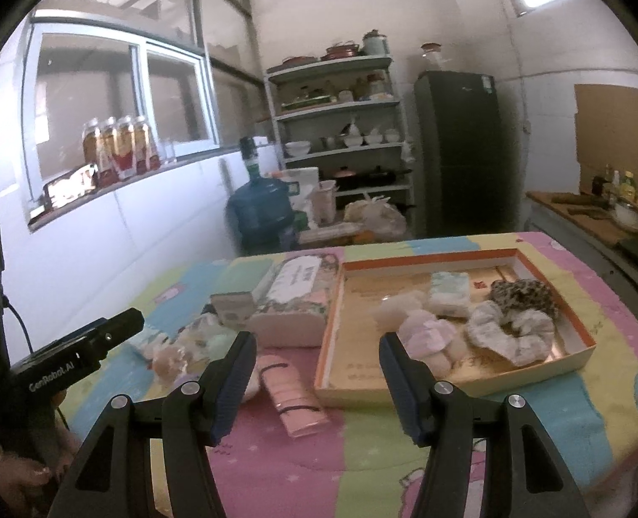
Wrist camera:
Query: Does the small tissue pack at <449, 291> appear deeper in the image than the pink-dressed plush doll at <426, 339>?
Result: Yes
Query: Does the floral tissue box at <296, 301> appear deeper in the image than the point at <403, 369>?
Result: Yes
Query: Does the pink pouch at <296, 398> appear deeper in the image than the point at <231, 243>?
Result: No
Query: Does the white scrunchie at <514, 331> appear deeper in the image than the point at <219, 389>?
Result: Yes
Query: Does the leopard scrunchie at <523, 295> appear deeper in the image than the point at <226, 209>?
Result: No
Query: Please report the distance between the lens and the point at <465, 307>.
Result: Around 26 centimetres
